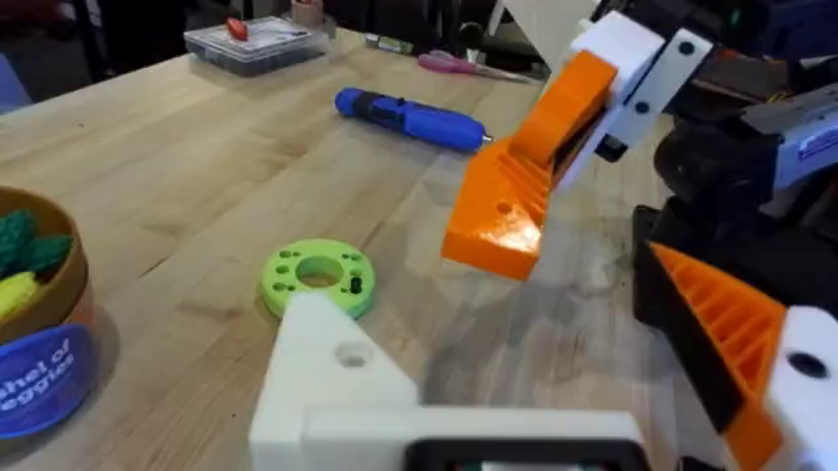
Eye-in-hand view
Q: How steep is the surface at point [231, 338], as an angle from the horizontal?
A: 0 degrees
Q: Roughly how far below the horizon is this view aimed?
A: 37 degrees
